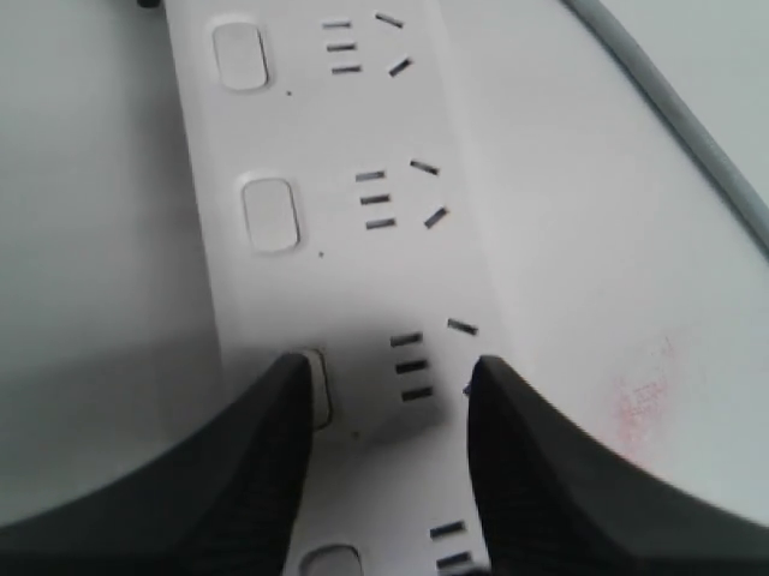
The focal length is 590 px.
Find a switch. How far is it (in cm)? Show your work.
Position in the image: (238, 48)
Edge pixels: (233, 23), (246, 89)
Apparent size = √((246 − 233)² + (89 − 23)²) = 67 px
Physical size ≈ 1.7 cm
Depth = focal length × physical size / apparent size = 590 × 1.7 / 67 = 15.0 cm
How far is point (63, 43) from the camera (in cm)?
16.6
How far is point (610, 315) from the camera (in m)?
0.182
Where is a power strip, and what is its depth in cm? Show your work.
Position in the image: (345, 257)
Edge pixels: (214, 301), (484, 258)
Apparent size = √((484 − 214)² + (301 − 258)²) = 273 px
Physical size ≈ 6.5 cm
Depth = focal length × physical size / apparent size = 590 × 6.5 / 273 = 14.0 cm
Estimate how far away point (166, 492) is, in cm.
6.7
